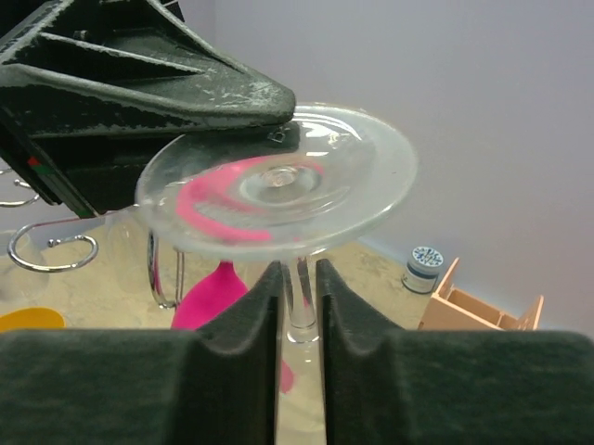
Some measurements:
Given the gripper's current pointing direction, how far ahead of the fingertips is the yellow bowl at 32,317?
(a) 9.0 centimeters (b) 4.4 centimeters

(a) 9.0 centimeters

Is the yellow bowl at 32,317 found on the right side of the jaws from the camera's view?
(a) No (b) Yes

(a) No

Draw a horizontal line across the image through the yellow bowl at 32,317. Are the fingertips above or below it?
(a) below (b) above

(b) above

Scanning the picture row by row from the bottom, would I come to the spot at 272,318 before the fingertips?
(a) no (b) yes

(b) yes

